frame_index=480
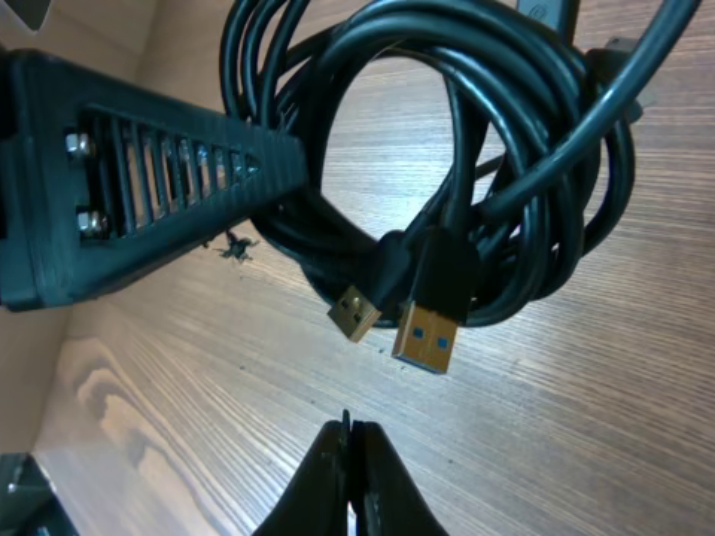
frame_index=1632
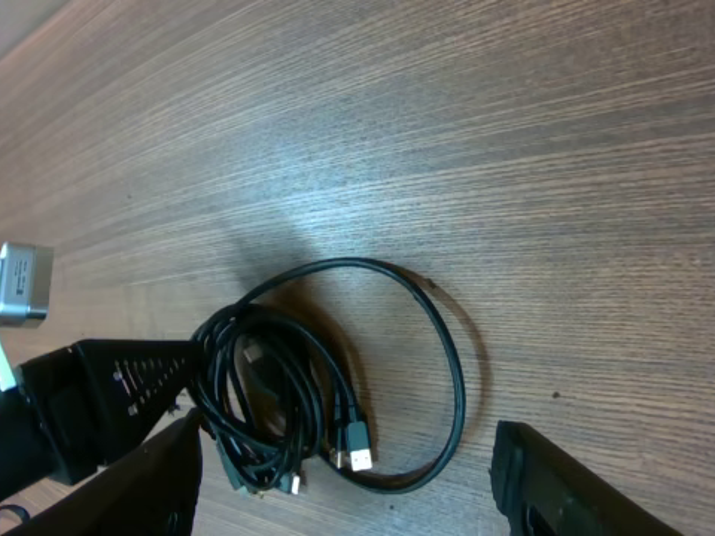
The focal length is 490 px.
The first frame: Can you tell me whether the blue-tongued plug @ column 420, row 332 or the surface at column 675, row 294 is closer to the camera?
The blue-tongued plug @ column 420, row 332
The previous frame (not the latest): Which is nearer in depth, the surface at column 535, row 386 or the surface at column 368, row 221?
The surface at column 535, row 386
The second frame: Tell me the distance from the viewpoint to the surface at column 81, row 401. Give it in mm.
Around 245 mm
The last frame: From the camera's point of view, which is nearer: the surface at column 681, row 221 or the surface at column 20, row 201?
The surface at column 681, row 221
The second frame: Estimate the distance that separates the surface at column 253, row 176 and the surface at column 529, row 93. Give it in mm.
Around 188 mm
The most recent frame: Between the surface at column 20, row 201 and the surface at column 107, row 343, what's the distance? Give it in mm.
Around 412 mm
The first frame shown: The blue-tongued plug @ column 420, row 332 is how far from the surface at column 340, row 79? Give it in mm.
Around 78 mm
